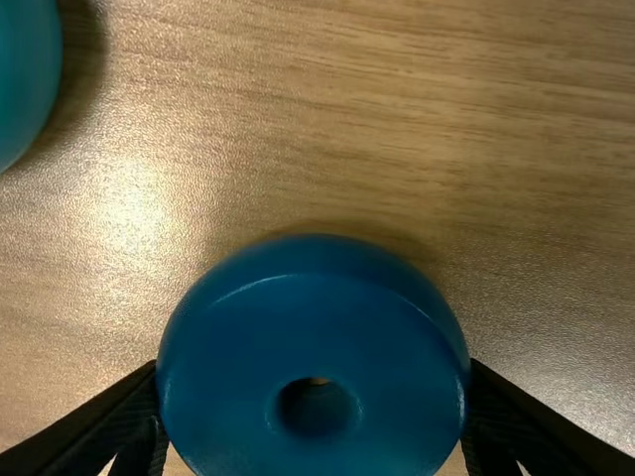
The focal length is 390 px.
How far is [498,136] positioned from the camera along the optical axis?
0.078 m

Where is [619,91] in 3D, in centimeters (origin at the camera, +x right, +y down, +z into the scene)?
(6.1, -2.9, 7.5)

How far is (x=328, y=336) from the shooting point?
7.0 centimetres

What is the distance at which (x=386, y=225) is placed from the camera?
0.085 meters

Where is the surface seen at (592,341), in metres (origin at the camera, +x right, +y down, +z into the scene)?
(0.069, 0.025, 0.094)

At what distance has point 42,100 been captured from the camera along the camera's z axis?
7.0 centimetres

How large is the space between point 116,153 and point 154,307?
0.037 m

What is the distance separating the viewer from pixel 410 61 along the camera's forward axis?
74mm

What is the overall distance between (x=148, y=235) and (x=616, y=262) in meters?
0.107

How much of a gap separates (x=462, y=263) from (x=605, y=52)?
0.049 metres

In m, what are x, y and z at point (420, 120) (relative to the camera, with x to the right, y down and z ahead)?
(0.022, -0.024, 0.078)

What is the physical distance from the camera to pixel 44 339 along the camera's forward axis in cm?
9.6

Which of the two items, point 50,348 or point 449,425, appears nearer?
point 449,425

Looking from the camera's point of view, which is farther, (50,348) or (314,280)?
(50,348)

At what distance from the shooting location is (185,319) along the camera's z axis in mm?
73

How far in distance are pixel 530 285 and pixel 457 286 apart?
1.7 centimetres

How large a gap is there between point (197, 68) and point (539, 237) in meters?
0.081

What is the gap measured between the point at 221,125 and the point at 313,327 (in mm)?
45

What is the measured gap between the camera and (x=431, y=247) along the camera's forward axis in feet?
0.284

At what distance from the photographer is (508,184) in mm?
82
